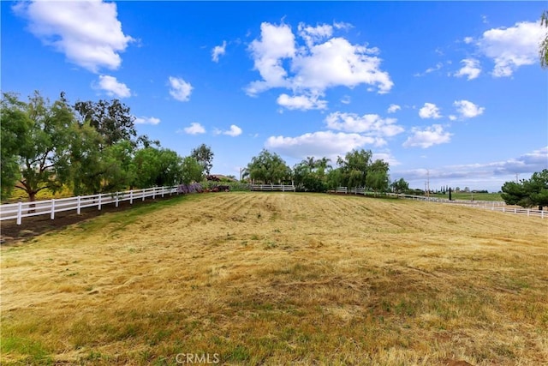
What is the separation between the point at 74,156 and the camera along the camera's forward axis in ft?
51.6

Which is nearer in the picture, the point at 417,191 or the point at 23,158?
the point at 23,158

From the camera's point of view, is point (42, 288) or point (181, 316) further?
point (42, 288)

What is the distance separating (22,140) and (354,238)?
15017mm

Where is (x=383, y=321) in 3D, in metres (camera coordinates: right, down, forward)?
(1.56, 1.97, 3.93)

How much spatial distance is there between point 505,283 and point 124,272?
8.11 m

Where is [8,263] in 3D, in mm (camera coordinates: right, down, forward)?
(-6582, 1999, 6828)

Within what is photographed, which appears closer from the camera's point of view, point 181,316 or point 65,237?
point 181,316

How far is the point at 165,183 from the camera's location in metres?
26.5

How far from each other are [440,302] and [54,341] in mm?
5561

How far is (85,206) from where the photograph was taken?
1503 centimetres

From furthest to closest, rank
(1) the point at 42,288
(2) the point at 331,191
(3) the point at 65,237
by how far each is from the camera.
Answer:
(2) the point at 331,191
(3) the point at 65,237
(1) the point at 42,288

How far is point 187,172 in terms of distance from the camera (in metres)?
27.8

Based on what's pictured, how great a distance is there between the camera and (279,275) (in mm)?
5957

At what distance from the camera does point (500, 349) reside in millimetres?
3250

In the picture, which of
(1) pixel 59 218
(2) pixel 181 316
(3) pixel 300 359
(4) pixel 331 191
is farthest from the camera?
(4) pixel 331 191

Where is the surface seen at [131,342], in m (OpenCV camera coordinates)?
(-1.70, 1.90, 3.28)

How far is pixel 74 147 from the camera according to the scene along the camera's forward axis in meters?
15.6

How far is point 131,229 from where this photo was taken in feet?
40.9

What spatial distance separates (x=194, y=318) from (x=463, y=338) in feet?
11.7

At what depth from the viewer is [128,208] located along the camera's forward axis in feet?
58.2

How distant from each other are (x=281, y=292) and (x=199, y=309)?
148cm

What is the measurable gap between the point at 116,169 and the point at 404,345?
19053mm
